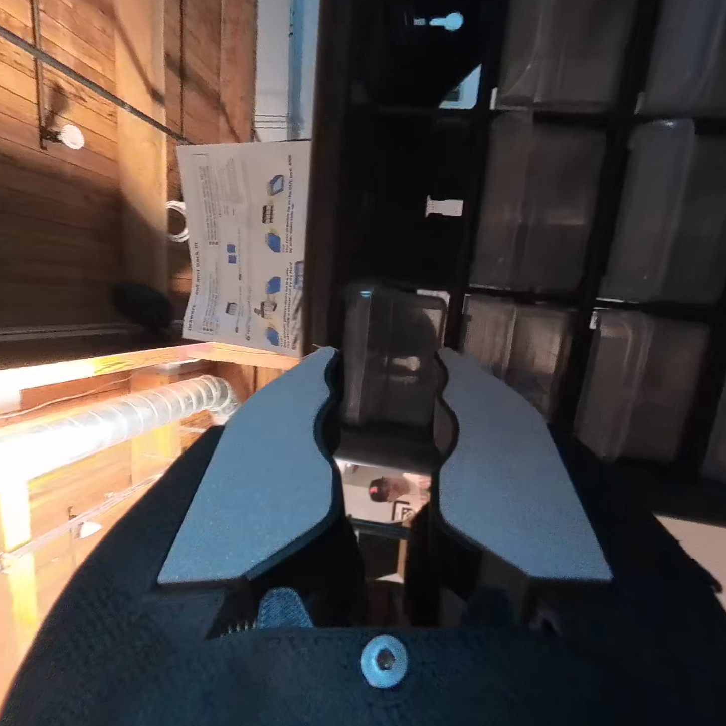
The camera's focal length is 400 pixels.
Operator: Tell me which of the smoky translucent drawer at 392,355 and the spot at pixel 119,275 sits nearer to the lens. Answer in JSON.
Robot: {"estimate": "smoky translucent drawer at 392,355"}
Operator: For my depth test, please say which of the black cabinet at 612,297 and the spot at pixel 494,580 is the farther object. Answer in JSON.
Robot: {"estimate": "black cabinet at 612,297"}
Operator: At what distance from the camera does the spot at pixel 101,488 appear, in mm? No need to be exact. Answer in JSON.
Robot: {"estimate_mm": 3275}
